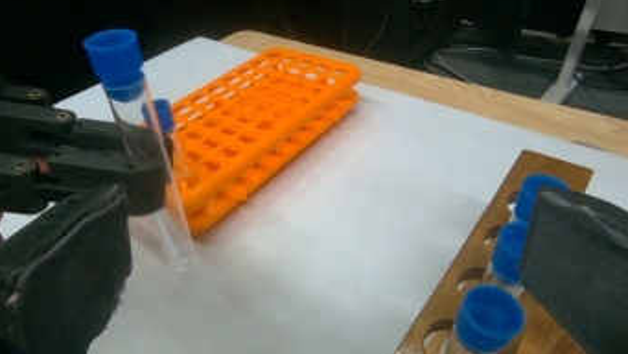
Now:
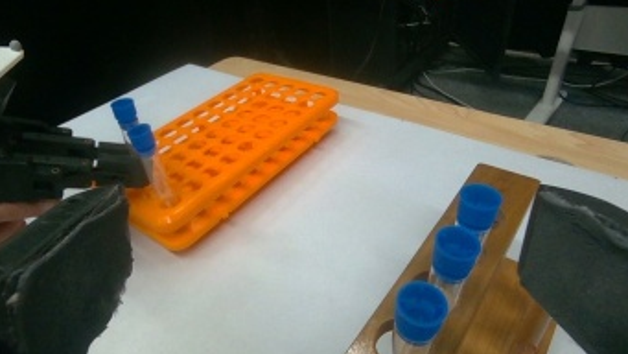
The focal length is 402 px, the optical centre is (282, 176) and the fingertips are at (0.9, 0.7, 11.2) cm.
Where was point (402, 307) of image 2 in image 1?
[471, 314]
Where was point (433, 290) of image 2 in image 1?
[505, 296]
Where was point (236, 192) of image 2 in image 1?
[255, 174]
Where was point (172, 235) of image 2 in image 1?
[189, 217]
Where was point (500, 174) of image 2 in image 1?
[547, 161]
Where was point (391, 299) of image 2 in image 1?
[439, 299]
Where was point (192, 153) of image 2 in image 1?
[207, 131]
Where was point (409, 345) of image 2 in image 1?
[469, 353]
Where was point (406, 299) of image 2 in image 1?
[472, 305]
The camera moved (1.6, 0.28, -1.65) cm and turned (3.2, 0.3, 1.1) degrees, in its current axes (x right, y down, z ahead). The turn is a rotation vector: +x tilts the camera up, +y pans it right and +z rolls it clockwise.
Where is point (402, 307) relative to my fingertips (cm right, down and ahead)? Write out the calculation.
Same point in image 1: (471, 314)
Lens distortion: small
With the camera's turn undone = (471, 314) rotated by (-3.2, -0.3, -1.1) degrees = (475, 335)
Parallax in x = 475 - 402 = 73 px
Pixels from centre = 475 - 282 = 193 px
Depth = (focal length × move right - pixels from centre × move ahead) / parallax = (402 × 1.6 - 193 × (-1.65)) / 73 = (643.2 - (-318.45)) / 73 = 961.65 / 73 = 13.2 cm
Right of the camera = (x - centre x) × depth / focal length = (402 - 282) × 13.2 / 402 = 3.9 cm
Down from the camera = (y - centre y) × depth / focal length = (307 - 176) × 13.2 / 402 = 4.3 cm
Offset = (right, down, depth) - fingertips = (3.9, 4.3, 13.2) - (0.9, 0.7, 11.2) = (3.0, 3.6, 2.0) cm
Is that point where the fingertips would close? no
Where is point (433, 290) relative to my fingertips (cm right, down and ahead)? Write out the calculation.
Same point in image 1: (505, 296)
Lens distortion: small
With the camera's turn undone = (505, 296) rotated by (-3.2, -0.3, -1.1) degrees = (509, 316)
Parallax in x = 509 - 433 = 76 px
Pixels from centre = 509 - 282 = 227 px
Depth = (focal length × move right - pixels from centre × move ahead) / parallax = (402 × 1.6 - 227 × (-1.65)) / 76 = (643.2 - (-374.55)) / 76 = 1017.75 / 76 = 13.4 cm
Right of the camera = (x - centre x) × depth / focal length = (433 - 282) × 13.4 / 402 = 5.0 cm
Down from the camera = (y - centre y) × depth / focal length = (290 - 176) × 13.4 / 402 = 3.8 cm
Offset = (right, down, depth) - fingertips = (5.0, 3.8, 13.4) - (0.9, 0.7, 11.2) = (4.1, 3.1, 2.2) cm
Is that point where the fingertips would close? no
